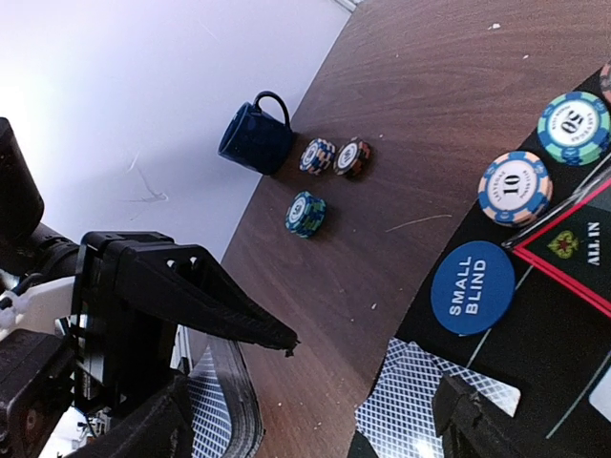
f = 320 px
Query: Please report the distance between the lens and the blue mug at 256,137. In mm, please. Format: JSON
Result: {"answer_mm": 429}
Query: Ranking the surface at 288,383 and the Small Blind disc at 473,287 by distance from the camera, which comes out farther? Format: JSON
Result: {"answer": "surface at 288,383"}
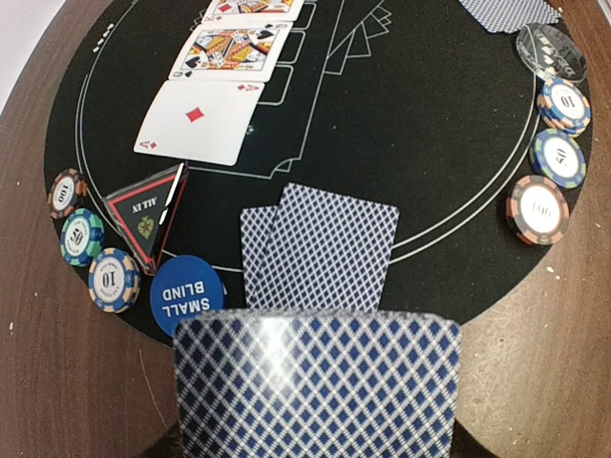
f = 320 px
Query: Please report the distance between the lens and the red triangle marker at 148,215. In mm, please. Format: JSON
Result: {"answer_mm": 180}
